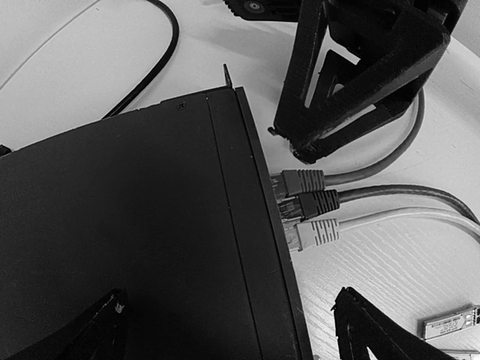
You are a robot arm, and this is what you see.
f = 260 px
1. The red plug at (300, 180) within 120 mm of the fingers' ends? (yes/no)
yes
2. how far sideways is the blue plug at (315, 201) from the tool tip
41 mm right
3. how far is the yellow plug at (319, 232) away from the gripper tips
54 mm
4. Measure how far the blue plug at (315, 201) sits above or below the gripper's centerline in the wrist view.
23 mm up
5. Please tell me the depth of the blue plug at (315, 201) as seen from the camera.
123 mm
